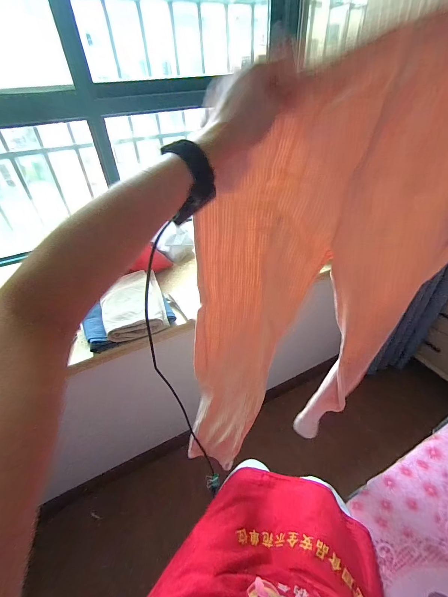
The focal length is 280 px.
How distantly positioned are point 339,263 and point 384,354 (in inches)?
42.28

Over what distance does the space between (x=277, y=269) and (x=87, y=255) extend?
0.320 metres

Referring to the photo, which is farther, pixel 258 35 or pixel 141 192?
pixel 258 35

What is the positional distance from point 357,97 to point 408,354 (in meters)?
1.347

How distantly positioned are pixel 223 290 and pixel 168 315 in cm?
31.2

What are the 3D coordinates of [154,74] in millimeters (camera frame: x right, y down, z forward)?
(-285, -918, 1127)

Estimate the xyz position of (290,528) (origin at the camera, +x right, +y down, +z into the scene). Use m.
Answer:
(0.137, 0.471, 0.564)

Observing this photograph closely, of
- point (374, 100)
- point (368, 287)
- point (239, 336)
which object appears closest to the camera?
point (374, 100)

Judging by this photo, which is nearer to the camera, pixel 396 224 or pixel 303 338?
pixel 396 224

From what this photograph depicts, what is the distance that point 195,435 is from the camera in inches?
27.53

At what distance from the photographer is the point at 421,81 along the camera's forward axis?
0.268 metres

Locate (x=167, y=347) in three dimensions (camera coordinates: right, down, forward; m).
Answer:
(-0.166, 0.144, 0.804)

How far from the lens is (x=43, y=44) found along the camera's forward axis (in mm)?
1405

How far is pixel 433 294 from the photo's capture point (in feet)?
3.833

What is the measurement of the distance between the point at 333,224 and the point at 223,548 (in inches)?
24.61

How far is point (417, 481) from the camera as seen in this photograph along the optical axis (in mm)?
626

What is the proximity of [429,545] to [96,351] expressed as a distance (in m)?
0.843

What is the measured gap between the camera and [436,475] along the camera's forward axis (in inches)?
24.98

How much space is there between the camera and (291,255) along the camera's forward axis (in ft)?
1.552

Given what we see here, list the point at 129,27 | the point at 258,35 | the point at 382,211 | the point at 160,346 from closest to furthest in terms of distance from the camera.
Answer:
the point at 382,211
the point at 160,346
the point at 129,27
the point at 258,35

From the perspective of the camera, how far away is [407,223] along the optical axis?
37.3 centimetres

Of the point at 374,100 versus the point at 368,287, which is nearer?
the point at 374,100

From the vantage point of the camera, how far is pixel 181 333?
2.710 feet
